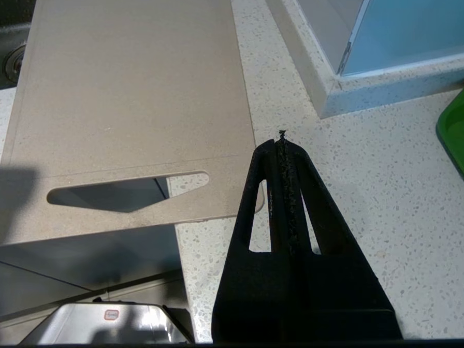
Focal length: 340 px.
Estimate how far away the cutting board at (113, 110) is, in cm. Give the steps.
True span: about 25.2 cm
Edges: (12, 110), (248, 110)
Apparent span = 248 - 12 = 236 px
Depth = focal length * true span / apparent span = 340 * 25.2 / 236 = 36.3 cm
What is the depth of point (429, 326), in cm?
27.2
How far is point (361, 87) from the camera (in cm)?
33.1
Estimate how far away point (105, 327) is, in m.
0.80
